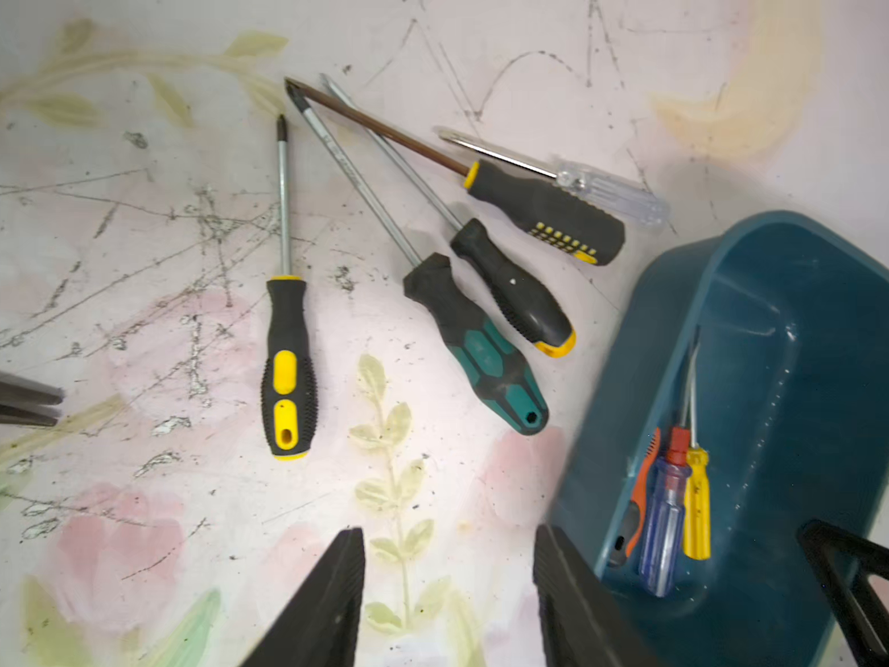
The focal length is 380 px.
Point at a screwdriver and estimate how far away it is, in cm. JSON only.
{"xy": [496, 368], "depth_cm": 19.6}
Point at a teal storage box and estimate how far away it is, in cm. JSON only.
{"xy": [803, 314], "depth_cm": 25.0}
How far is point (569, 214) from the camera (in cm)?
20.4
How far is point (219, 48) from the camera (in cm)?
18.4
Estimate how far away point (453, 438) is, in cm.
22.6
